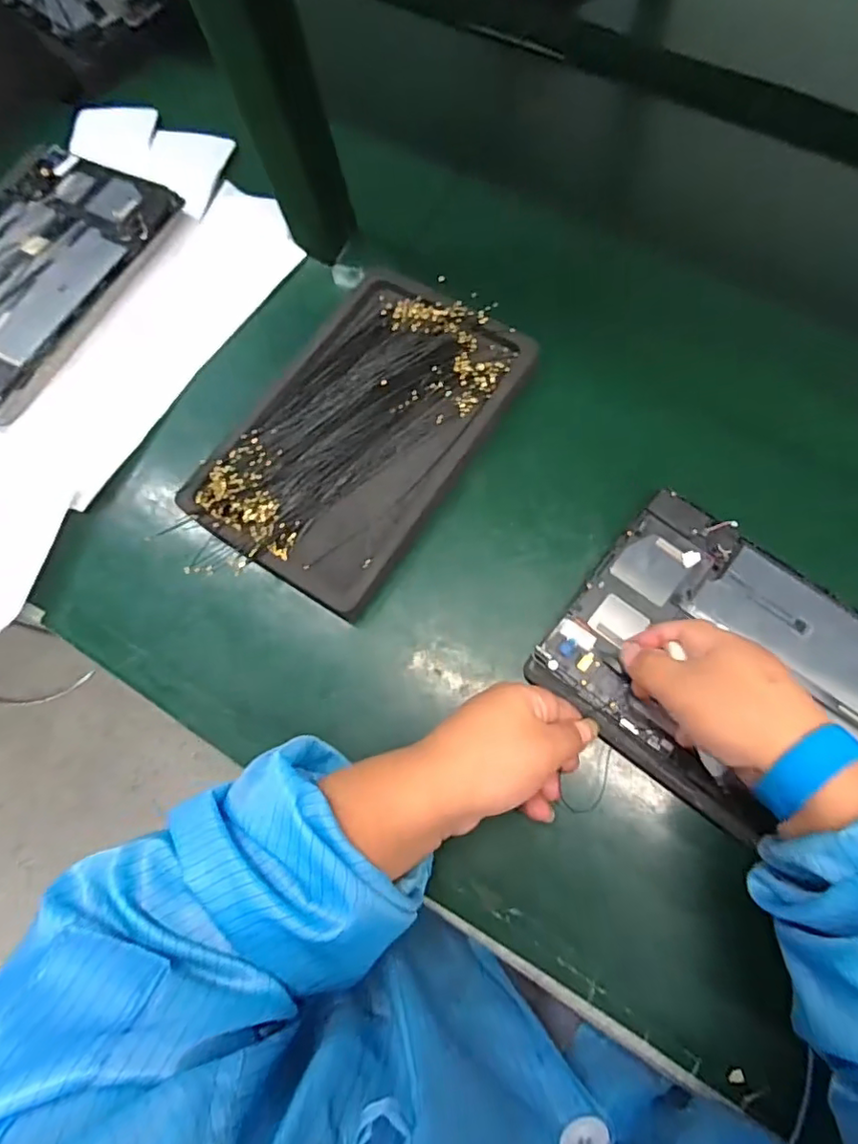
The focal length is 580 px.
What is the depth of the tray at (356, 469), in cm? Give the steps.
Opposite edges: (447, 296), (257, 566)
Physical size ~ 24.7 cm
Size in pixels = sqrt((447 - 257)**2 + (566 - 296)**2) = 330 px
Depth = focal length * physical size / size in pixels = 580 * 24.7 / 330 = 43.4 cm
